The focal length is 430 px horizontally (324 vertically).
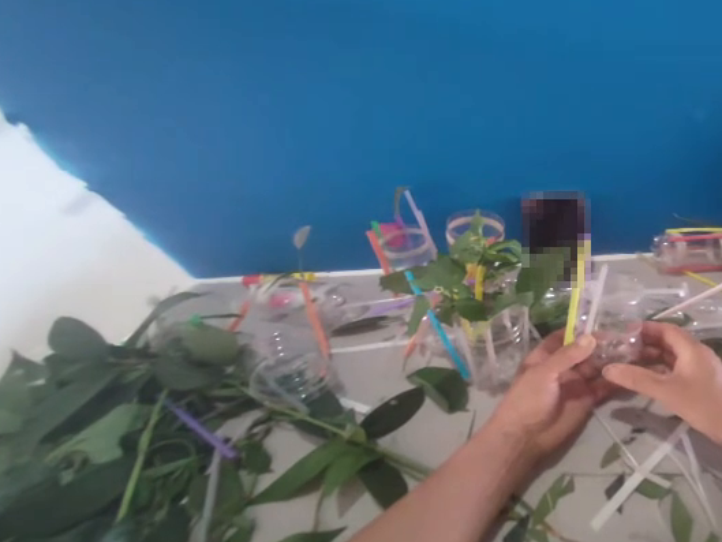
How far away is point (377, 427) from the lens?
453mm

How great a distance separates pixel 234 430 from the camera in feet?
1.666

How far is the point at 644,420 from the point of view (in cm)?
35.4

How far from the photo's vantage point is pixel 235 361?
20.36 inches

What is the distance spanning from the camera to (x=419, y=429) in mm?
440

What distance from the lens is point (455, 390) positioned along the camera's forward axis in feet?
1.510

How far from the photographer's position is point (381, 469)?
40.7 centimetres

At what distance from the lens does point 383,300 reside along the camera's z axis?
0.596 m

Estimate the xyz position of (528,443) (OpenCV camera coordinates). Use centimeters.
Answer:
(12.3, 18.1, 34.4)

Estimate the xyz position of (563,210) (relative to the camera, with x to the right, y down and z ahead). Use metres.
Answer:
(0.239, -0.097, 0.507)

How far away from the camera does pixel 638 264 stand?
520 millimetres
